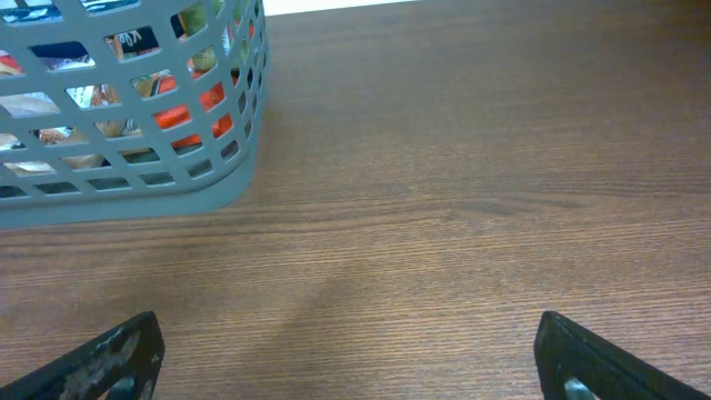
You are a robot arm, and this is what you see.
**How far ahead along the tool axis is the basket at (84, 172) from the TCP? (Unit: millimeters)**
151

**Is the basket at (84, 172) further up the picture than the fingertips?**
yes

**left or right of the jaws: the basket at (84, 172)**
left

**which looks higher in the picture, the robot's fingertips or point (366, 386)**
the robot's fingertips

